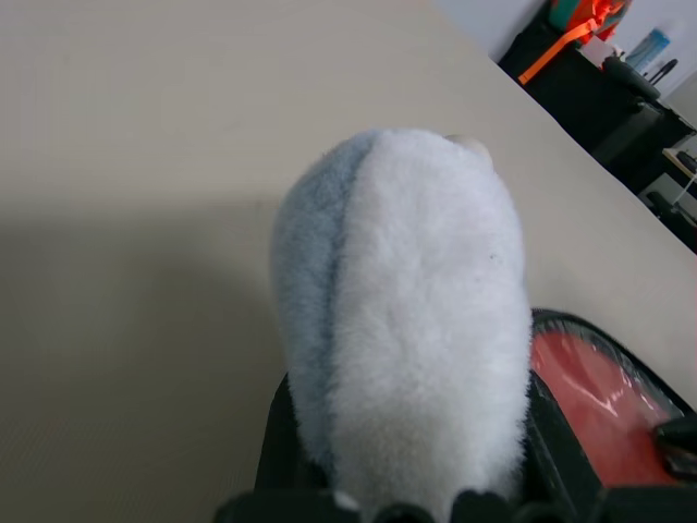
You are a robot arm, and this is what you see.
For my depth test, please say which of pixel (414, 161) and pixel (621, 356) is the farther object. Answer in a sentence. Of pixel (414, 161) and pixel (621, 356), the more distant from the viewpoint is pixel (621, 356).
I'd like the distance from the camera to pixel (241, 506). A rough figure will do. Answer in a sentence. The estimated depth of pixel (241, 506) from the camera is 5 cm.
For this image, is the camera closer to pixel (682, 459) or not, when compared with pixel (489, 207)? no
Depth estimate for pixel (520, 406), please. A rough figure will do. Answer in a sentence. The estimated depth of pixel (520, 406) from the camera is 6 cm.
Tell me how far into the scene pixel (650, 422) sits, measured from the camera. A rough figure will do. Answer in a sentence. The camera sees pixel (650, 422) at a depth of 18 cm.
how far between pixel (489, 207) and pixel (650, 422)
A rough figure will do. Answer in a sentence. Taking depth into account, pixel (489, 207) and pixel (650, 422) are 17 cm apart.
